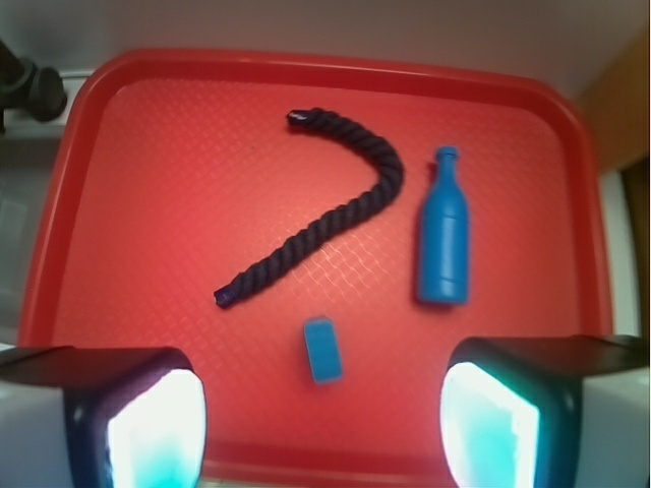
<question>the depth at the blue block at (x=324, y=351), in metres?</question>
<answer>About 0.173 m.</answer>
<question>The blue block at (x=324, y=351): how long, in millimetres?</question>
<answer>That's around 32 mm.</answer>
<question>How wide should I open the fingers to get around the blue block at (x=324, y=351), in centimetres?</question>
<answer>Probably around 1.6 cm.</answer>
